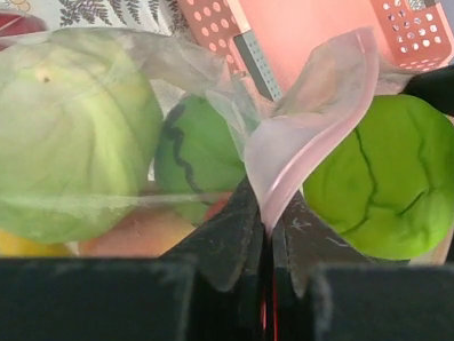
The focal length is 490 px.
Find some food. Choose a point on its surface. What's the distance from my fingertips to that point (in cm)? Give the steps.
Where the fingertips would meet: pixel (268, 177), depth ~ 14.9 cm
Food: pixel (56, 115), depth ~ 21.0 cm
Ahead = object depth - fingertip depth = 21.0 - 14.9 = 6.1 cm
Right of the fingertips ~ -9.2 cm
Down from the fingertips ~ -1.9 cm
Distance = sqrt(ahead**2 + right**2 + down**2) = sqrt(6.1**2 + (-9.2)**2 + (-1.9)**2) = 11.2 cm
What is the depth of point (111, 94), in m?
0.21
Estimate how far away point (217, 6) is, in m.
0.40
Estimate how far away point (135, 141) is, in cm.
21.3
